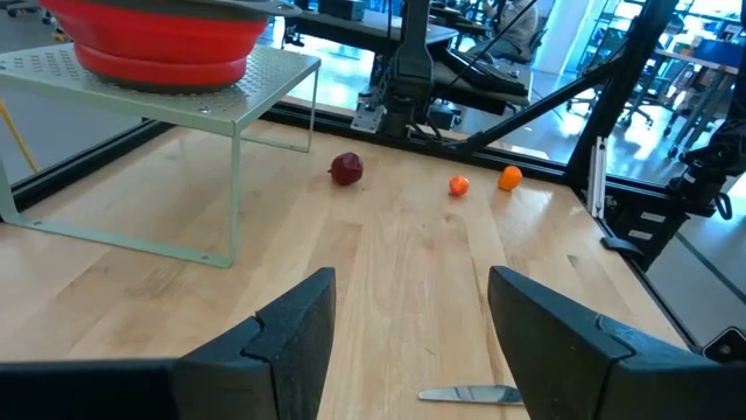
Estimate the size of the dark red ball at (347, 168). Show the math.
Actual span ≈ 4.7 cm
Edges: (331, 174), (362, 164)
Span in pixels = √((362 - 331)² + (174 - 164)²) = 33 px
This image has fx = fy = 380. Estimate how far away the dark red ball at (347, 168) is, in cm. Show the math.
Distance = focal length · actual span / span in pixels = 380 · 4.7 / 33 = 54.1 cm
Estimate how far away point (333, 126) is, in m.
0.713
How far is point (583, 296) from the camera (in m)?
0.437
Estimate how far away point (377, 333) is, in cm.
33.7
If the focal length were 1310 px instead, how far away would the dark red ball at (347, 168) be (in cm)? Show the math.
Distance = focal length · actual span / span in pixels = 1310 · 4.7 / 33 = 186.6 cm
